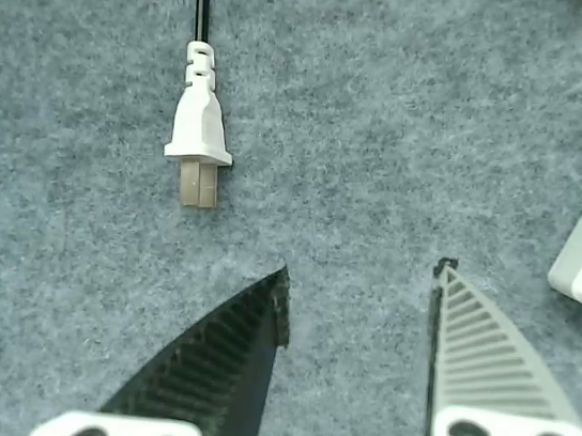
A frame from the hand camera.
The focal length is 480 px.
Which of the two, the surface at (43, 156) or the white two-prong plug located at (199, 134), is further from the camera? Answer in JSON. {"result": "surface at (43, 156)"}
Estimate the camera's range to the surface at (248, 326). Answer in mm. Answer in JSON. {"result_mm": 112}
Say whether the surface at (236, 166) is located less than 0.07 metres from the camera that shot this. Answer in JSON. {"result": false}
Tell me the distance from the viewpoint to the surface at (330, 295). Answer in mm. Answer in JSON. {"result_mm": 167}
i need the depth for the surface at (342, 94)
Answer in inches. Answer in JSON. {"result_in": 6.2}
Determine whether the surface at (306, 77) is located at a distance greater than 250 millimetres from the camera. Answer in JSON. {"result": false}
